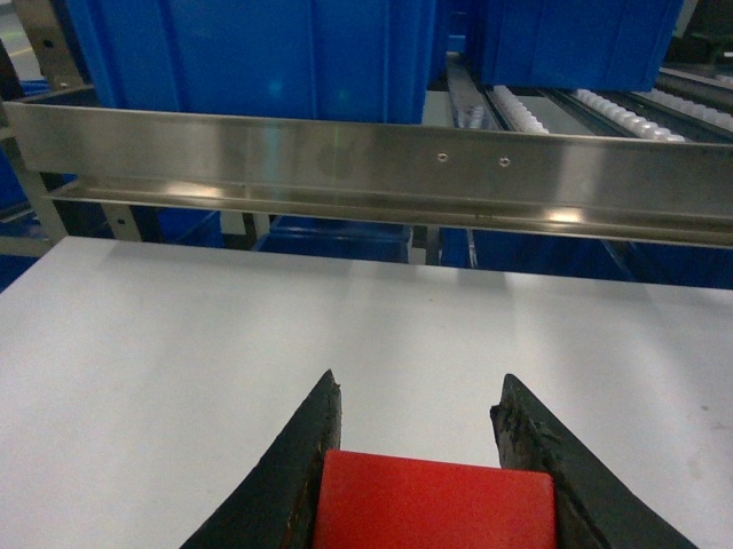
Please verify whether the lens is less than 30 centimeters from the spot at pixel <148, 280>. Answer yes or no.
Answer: no
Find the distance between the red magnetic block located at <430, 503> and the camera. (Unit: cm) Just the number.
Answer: 6.5
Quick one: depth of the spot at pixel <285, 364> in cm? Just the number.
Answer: 43.3
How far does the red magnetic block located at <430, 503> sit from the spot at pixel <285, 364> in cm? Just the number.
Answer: 38.2
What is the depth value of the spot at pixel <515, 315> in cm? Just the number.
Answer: 48.7
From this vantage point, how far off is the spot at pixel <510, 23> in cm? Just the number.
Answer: 80.0
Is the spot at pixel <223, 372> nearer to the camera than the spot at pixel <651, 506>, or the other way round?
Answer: spot at pixel <651, 506>
